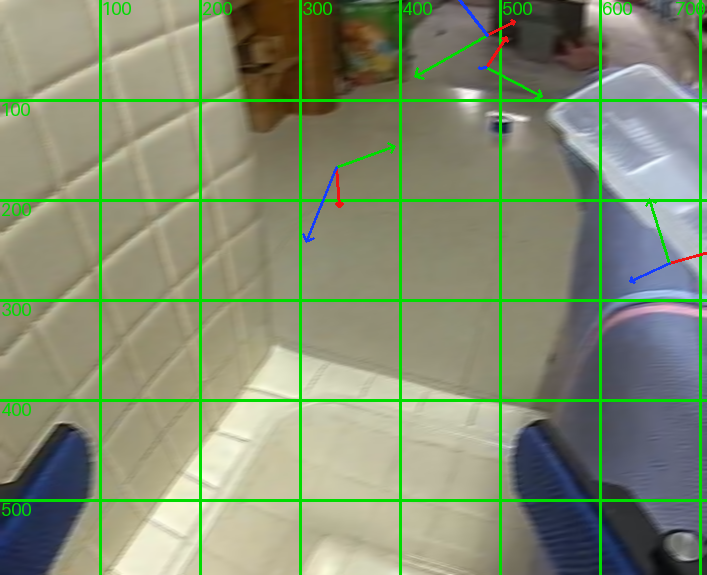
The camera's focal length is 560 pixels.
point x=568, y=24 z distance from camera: 2.82 metres
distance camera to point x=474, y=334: 1.31 metres
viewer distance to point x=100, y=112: 0.32 metres
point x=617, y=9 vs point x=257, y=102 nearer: Point x=257, y=102
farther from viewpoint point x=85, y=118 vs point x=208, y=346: Point x=208, y=346
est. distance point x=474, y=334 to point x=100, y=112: 1.11 metres
